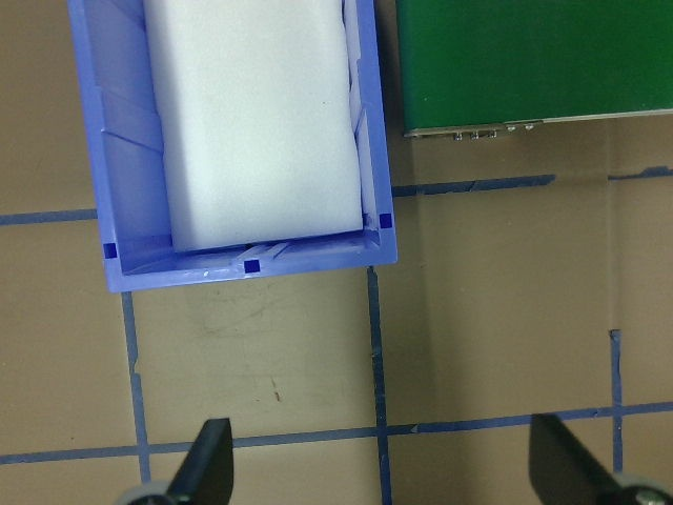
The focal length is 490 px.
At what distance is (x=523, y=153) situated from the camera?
464mm

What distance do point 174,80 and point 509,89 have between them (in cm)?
28.2

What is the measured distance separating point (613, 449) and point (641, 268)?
18.5cm

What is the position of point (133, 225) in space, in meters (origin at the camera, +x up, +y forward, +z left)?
(0.020, 0.357, 0.152)

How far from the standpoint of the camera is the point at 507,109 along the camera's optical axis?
1.285ft

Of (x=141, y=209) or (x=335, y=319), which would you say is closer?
(x=141, y=209)

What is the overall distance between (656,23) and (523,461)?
1.355 feet

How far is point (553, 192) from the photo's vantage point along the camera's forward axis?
468 millimetres

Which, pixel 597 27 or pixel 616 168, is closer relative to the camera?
pixel 597 27

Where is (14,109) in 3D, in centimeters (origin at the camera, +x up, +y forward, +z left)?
(13.5, 45.8, 30.8)

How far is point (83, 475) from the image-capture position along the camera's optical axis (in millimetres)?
489

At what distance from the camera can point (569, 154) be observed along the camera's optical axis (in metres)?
0.465

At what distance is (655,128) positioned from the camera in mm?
463

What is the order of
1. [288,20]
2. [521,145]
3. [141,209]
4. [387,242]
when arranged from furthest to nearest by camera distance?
[521,145] → [288,20] → [141,209] → [387,242]

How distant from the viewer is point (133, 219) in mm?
358

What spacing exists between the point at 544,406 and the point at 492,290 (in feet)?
0.424

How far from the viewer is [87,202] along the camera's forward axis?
1.528 ft

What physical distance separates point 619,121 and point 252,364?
1.391 ft

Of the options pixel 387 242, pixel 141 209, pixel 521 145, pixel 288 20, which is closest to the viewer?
pixel 387 242

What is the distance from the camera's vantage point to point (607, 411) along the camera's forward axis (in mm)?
487

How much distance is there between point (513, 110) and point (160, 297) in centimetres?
36.2

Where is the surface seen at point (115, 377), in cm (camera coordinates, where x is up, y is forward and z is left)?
(-12.3, 48.1, 22.3)

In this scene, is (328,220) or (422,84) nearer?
(422,84)
